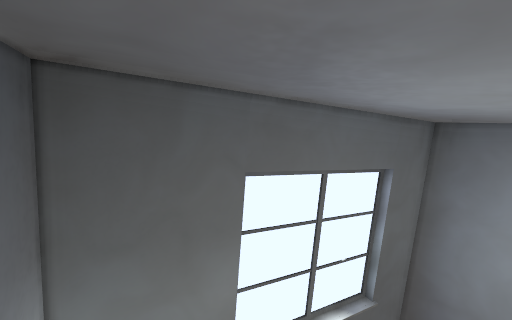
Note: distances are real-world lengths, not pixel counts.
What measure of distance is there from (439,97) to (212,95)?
1.031 m

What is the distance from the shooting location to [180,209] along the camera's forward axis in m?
1.213

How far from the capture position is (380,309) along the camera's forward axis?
7.599ft

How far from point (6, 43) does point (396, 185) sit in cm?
253.0

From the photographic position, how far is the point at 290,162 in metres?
1.502

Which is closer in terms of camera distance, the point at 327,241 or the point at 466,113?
the point at 466,113

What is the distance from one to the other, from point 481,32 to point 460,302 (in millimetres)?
2662

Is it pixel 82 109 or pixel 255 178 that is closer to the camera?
pixel 82 109

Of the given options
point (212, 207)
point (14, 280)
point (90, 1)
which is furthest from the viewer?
point (212, 207)

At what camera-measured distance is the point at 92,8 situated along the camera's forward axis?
41.8 centimetres

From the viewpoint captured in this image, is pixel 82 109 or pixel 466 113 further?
pixel 466 113

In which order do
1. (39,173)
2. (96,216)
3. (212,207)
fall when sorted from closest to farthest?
(39,173), (96,216), (212,207)

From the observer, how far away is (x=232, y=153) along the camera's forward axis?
51.24 inches

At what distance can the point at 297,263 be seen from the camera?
5.961 ft

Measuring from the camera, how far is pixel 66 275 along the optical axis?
1022mm

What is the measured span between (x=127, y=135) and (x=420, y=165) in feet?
8.146

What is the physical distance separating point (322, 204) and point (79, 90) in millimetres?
1637

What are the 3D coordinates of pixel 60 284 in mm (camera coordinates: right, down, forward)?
(-855, 545, 1016)

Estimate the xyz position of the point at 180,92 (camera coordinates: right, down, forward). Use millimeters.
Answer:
(-365, -326, 1123)

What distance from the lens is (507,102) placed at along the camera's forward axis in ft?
3.228

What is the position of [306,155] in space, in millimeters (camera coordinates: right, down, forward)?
(338, -30, 1556)

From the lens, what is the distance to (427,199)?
2.303m

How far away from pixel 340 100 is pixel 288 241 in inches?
41.87
